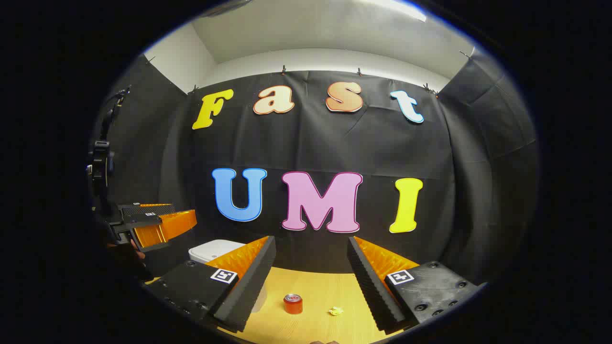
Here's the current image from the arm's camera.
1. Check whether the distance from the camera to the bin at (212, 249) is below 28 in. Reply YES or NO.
YES.
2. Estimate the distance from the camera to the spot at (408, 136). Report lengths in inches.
26.9 in.
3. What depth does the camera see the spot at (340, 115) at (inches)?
29.2 in.
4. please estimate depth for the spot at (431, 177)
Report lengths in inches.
24.6 in.
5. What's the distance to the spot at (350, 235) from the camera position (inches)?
25.2 in.
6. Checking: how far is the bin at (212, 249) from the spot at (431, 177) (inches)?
41.3 in.
